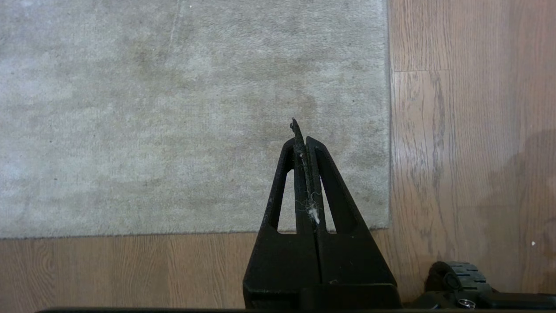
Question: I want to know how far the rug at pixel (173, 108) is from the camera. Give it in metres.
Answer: 0.623

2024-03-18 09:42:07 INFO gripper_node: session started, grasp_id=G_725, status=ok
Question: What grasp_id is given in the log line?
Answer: G_725

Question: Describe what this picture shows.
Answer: A black gripper with its jaws together points out over a pale, mottled rug lying on a brown wood-look floor, with a dark object at the bottom right.

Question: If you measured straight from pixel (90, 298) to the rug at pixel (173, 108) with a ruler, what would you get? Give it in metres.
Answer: 0.474

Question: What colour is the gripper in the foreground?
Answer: The gripper is black.

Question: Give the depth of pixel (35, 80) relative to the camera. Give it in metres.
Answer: 0.634

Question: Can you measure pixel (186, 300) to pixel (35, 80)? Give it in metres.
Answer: 0.593

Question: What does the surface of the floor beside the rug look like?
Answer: It has a wood grain pattern with seams between the boards.

